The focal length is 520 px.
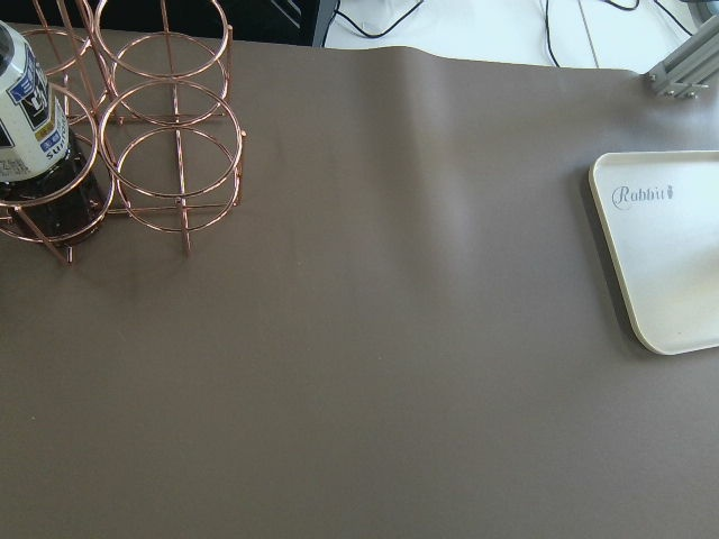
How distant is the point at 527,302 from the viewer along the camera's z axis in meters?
0.50

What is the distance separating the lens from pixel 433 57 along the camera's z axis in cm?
55.7

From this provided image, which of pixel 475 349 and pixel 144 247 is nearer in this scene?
pixel 144 247

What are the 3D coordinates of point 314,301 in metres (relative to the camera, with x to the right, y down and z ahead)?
(-0.039, 0.025, 0.447)

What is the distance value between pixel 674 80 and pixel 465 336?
40.9cm

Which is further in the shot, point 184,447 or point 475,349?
point 475,349

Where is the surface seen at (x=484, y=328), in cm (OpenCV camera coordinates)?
(11.5, 5.2, 48.2)

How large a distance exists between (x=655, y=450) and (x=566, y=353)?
123 millimetres

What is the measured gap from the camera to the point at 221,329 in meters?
0.42

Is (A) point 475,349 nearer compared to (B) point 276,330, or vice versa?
(B) point 276,330

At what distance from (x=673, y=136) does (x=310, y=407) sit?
53.0cm

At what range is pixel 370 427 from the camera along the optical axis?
0.43 m

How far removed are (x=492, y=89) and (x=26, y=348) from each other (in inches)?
19.65

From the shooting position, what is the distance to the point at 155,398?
0.39 metres

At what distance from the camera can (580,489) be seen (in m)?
0.46

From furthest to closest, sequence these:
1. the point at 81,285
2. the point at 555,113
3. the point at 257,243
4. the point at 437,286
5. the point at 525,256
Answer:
the point at 555,113
the point at 525,256
the point at 437,286
the point at 257,243
the point at 81,285

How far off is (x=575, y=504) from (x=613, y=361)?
5.55 inches

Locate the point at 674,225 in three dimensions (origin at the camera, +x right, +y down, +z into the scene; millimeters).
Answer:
(348, -53, 577)

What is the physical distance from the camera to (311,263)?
1.497 ft

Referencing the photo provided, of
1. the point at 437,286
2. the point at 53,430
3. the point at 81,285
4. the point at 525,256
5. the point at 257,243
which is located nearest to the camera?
the point at 53,430

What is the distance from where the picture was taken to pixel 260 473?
1.302 ft

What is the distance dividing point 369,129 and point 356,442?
0.956 ft

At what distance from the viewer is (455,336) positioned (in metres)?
0.47
